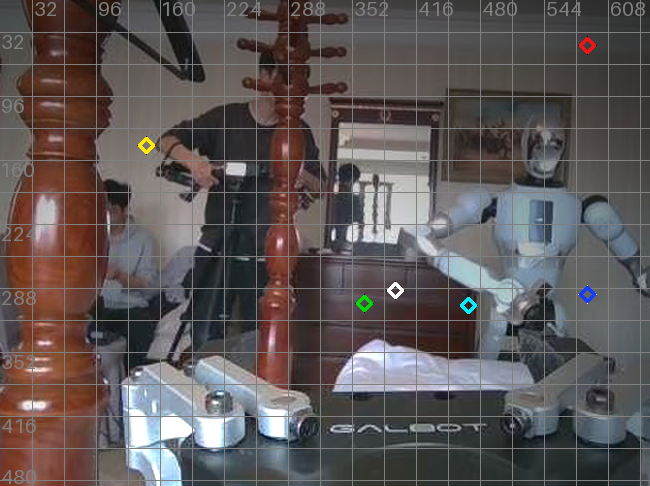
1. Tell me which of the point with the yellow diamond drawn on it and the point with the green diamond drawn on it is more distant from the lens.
point with the yellow diamond drawn on it
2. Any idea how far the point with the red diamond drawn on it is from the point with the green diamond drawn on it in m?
2.24
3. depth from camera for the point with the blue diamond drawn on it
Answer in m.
3.58
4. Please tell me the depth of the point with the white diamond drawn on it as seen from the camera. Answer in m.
3.28
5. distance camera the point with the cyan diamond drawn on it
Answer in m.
3.24
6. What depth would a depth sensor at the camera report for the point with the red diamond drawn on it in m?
3.58
